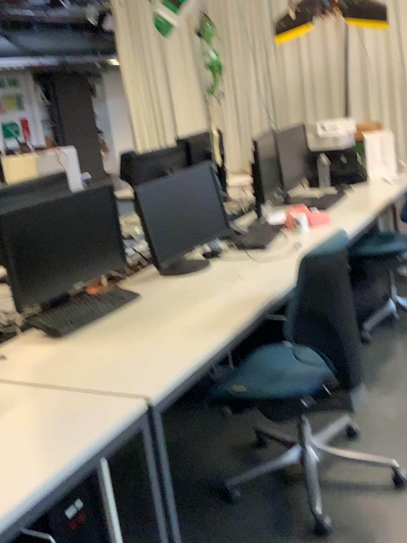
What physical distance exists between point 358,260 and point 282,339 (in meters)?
0.75

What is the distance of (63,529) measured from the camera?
1891 mm

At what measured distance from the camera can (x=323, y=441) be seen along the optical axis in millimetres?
2782

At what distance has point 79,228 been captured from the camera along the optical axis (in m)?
2.61

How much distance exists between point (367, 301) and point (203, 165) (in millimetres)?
1134

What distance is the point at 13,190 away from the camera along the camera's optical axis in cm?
256

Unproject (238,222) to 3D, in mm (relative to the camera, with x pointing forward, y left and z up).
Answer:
(3640, -187, 266)

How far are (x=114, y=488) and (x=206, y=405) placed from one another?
2.12 ft

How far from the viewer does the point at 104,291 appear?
9.60ft

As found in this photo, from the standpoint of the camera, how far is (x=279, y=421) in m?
2.79

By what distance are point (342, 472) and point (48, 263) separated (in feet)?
4.56

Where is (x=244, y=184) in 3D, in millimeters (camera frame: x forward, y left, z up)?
(3817, -233, 497)

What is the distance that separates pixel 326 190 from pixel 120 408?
289 cm

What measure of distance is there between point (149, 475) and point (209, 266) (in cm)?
132

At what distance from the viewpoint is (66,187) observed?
9.21ft

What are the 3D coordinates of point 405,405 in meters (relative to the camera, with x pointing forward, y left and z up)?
(3.09, -0.93, -0.62)

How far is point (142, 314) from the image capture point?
2.60 meters

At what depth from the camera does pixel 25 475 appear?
1579 mm
